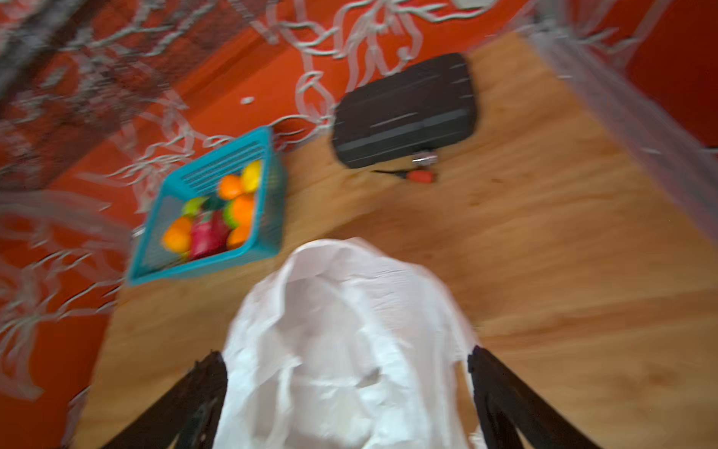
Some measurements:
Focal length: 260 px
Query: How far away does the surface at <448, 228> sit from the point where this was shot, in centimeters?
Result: 37.0
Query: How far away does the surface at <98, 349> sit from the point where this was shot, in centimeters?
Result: 66.6
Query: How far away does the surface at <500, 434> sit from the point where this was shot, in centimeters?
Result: 8.3
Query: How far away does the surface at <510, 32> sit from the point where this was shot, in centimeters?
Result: 45.6
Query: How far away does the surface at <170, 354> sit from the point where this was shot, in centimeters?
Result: 50.2
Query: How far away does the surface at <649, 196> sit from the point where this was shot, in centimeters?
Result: 29.3
